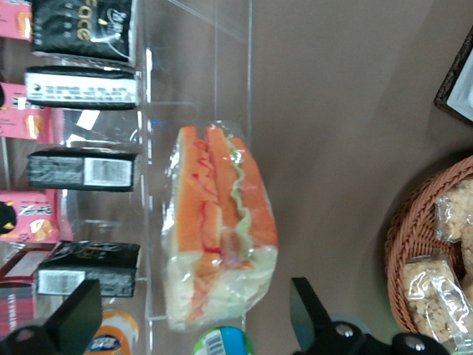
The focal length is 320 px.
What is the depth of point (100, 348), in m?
0.251
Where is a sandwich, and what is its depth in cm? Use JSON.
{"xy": [219, 228], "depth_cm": 14.6}
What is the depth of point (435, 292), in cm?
39.6
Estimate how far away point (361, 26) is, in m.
0.387
